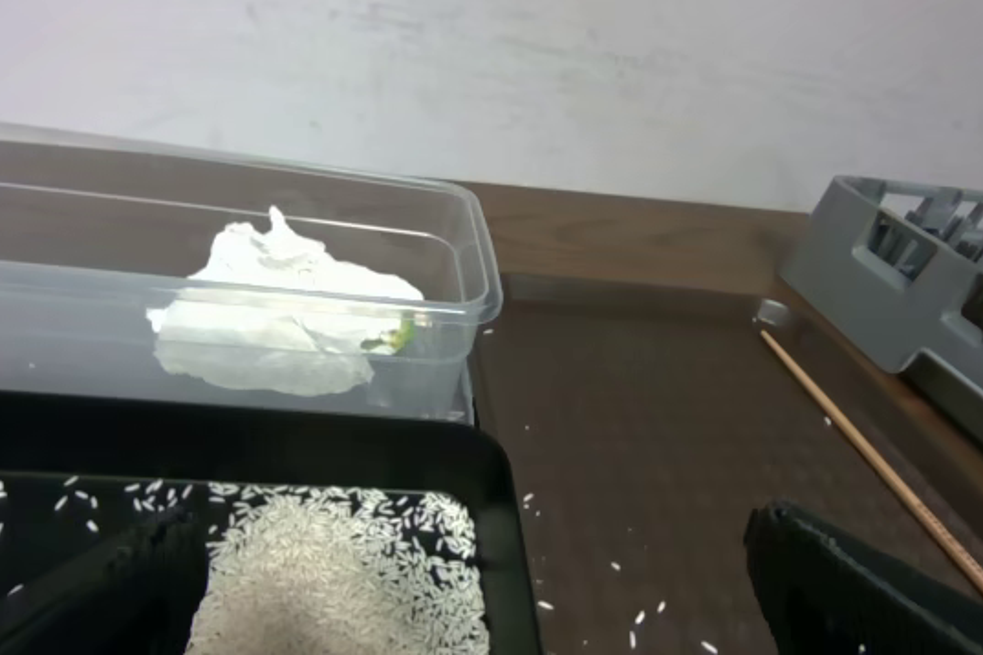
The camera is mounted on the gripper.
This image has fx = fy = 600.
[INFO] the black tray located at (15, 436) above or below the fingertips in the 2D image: above
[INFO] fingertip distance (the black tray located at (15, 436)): 248 mm
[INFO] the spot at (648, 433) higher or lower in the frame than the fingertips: higher
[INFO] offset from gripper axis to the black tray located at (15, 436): left 194 mm, then down 80 mm
